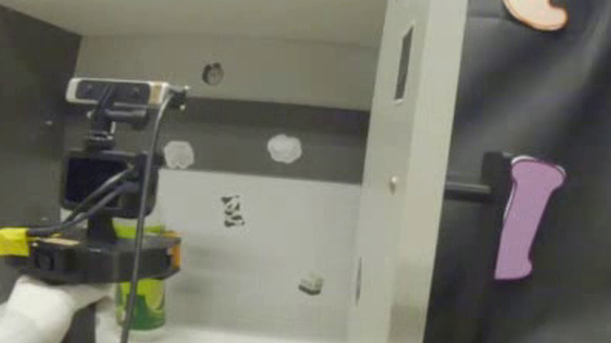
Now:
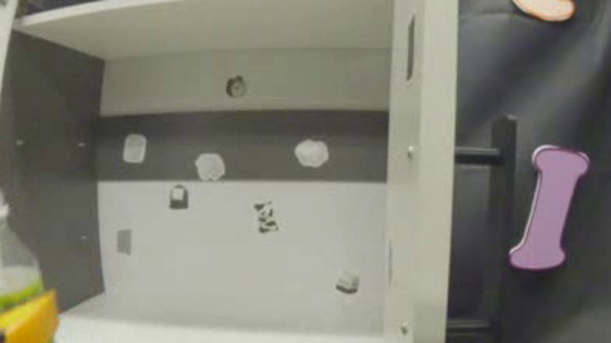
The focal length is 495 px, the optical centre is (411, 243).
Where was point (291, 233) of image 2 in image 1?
[256, 229]
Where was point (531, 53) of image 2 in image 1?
[518, 61]
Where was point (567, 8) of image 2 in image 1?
[559, 18]
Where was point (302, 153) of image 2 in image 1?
[275, 147]
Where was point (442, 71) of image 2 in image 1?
[441, 94]
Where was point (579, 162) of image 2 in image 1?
[555, 175]
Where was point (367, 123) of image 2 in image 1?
[344, 122]
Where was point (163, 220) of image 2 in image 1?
hidden
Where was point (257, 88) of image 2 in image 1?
[235, 76]
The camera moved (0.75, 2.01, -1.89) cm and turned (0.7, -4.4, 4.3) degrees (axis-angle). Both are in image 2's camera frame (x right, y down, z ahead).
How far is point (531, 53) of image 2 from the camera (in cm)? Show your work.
Match in image 1: (518, 61)
Lens distortion: too large to triangulate
Estimated depth ≈ 97.3 cm
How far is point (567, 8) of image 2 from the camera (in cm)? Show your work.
Match in image 1: (559, 18)
Lens distortion: too large to triangulate
Estimated depth ≈ 95.7 cm
